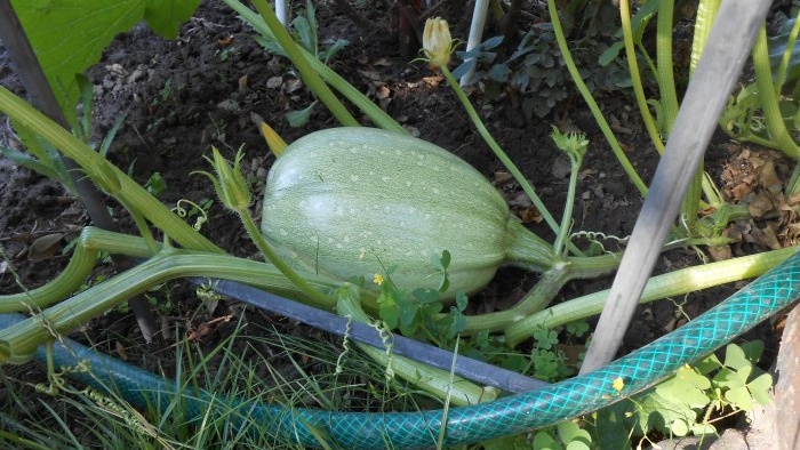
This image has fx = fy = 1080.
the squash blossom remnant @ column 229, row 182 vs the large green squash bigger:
The large green squash
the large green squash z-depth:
100.1 centimeters
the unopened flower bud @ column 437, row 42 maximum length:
4.7 centimeters
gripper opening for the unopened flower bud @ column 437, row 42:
2.9 centimeters
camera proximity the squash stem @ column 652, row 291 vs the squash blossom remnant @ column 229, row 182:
The squash blossom remnant
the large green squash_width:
13.8 centimeters
